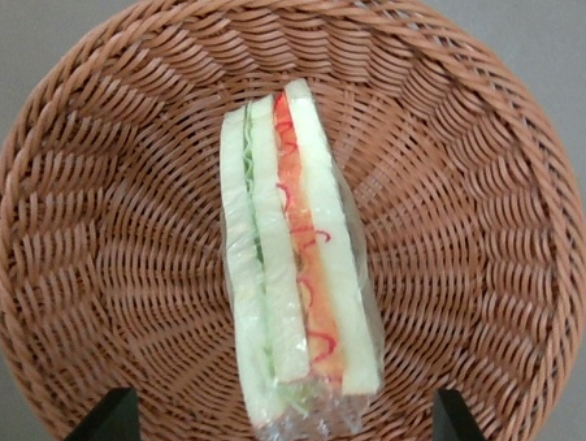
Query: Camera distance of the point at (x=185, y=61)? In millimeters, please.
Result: 248 millimeters
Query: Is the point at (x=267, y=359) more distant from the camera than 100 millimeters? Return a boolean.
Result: true
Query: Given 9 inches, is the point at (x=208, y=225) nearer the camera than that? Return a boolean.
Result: false
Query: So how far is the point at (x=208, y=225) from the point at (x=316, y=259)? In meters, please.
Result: 0.113 meters
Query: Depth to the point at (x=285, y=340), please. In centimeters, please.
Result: 17.3 centimeters
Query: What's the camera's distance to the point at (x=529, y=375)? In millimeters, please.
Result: 241 millimeters
